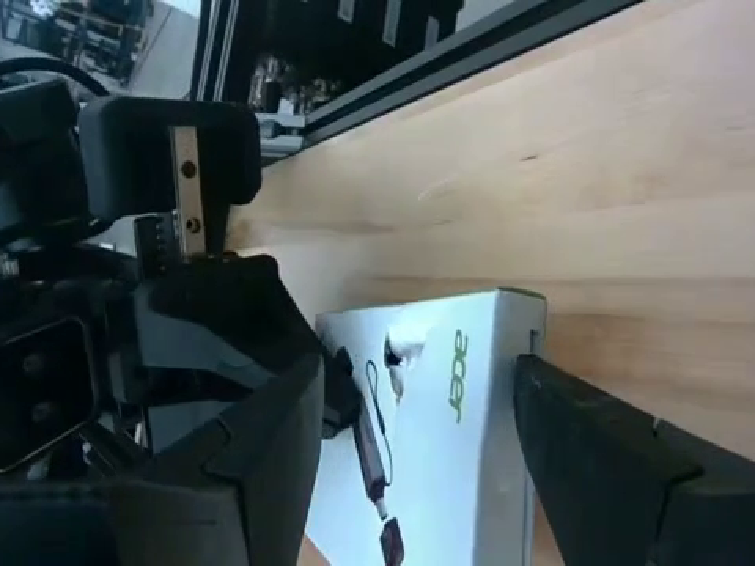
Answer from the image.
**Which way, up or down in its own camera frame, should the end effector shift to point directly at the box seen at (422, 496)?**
Down

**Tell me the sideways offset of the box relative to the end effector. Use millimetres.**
1 millimetre to the right

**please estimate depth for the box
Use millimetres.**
115 millimetres

